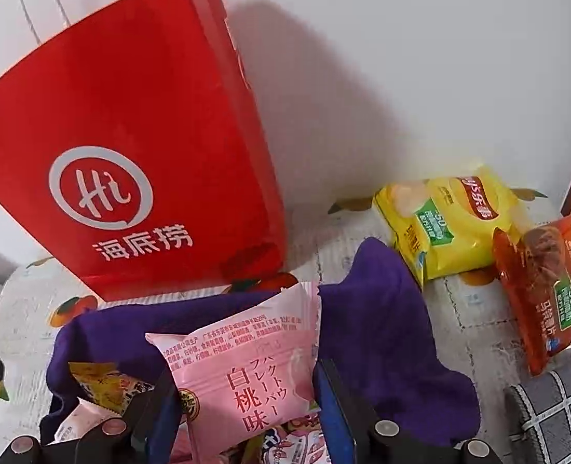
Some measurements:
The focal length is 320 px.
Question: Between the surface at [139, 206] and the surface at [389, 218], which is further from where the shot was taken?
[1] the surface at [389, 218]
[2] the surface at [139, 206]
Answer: 1

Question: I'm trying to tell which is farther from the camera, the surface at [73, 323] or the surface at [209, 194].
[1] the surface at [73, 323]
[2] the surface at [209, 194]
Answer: 1

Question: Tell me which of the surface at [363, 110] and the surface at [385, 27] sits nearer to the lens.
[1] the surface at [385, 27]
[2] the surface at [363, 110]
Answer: 1

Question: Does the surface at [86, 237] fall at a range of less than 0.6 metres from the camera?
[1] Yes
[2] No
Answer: 1

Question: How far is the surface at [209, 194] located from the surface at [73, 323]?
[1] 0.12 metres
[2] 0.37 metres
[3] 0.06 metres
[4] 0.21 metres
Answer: 4

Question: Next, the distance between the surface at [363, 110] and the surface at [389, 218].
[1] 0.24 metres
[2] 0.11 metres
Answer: 2

